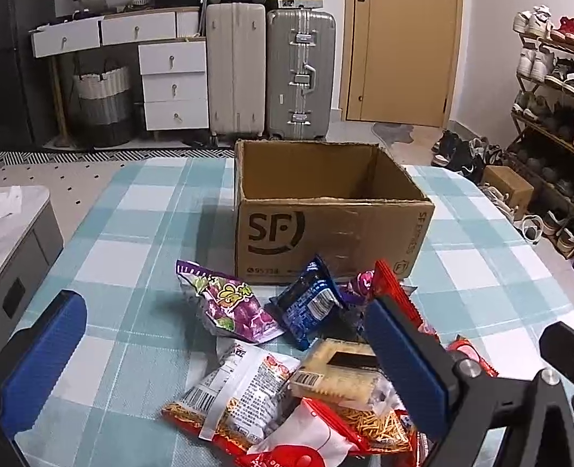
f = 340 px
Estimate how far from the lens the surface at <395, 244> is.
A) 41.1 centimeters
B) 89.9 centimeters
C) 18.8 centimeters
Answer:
A
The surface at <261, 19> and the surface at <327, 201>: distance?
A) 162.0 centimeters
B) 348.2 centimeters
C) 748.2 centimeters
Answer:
A
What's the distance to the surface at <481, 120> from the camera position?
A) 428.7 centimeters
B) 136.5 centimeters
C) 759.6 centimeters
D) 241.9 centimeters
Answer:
D
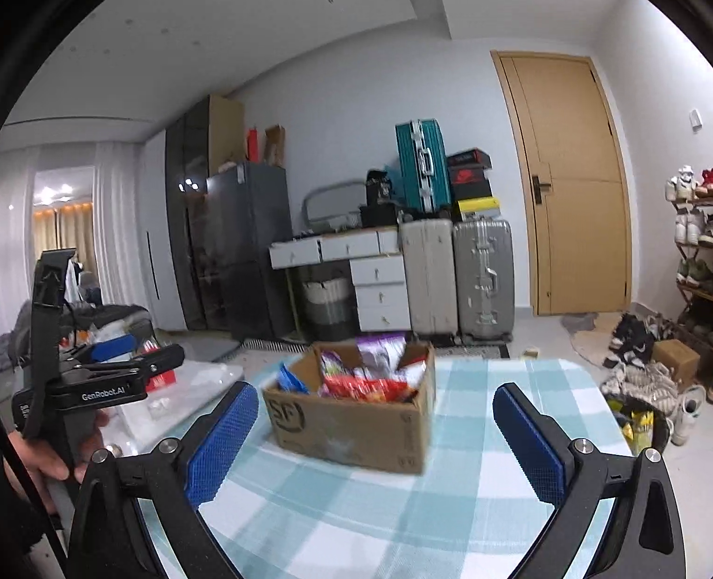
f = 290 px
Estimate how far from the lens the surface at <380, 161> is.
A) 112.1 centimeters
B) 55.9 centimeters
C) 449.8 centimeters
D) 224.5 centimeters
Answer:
D
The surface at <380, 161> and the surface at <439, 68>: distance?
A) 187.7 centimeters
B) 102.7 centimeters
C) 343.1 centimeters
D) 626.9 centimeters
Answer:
B
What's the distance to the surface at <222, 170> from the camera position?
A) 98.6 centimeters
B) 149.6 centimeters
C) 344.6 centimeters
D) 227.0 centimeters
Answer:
D
